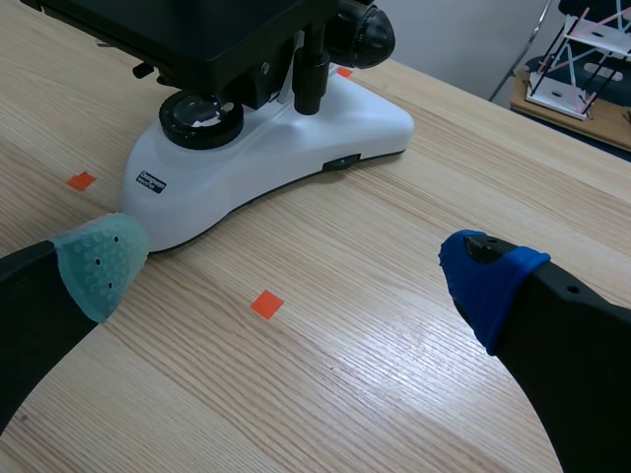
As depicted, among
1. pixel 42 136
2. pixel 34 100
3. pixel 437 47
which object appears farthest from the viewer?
pixel 437 47

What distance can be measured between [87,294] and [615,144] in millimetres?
1319

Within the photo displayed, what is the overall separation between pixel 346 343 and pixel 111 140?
0.309 meters

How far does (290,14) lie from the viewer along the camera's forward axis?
0.707 feet

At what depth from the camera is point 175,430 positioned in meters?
0.253

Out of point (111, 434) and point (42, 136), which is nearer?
point (111, 434)

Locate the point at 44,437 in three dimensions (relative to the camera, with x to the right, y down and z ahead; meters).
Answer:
(-0.177, 0.129, 0.243)

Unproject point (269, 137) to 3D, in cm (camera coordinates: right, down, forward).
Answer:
(-4.4, -8.1, 32.3)

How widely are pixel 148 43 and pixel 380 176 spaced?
10.35 inches

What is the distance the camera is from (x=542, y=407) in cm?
8.0

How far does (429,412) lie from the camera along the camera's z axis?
0.908 feet

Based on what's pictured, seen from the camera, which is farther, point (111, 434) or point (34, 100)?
point (34, 100)

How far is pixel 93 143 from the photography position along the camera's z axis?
386 millimetres

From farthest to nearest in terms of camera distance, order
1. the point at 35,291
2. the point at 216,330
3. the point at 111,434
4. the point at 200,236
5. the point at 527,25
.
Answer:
the point at 527,25, the point at 200,236, the point at 216,330, the point at 111,434, the point at 35,291

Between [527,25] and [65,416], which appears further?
[527,25]

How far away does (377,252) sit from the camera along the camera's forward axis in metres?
0.349

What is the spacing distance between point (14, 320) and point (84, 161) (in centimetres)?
35.1

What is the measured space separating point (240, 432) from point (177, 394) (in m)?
0.051

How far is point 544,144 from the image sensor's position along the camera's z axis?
0.461 metres

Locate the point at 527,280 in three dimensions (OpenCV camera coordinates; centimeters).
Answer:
(4.5, 1.0, 8.3)

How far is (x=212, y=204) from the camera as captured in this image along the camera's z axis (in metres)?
0.310

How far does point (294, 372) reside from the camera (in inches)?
11.12

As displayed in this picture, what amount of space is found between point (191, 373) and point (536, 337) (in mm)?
250
